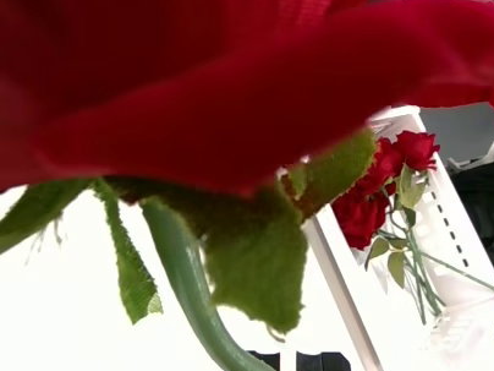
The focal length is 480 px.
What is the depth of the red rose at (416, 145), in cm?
75.2
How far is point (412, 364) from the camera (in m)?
0.665
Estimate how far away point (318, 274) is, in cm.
65.2
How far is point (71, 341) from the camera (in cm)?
39.6
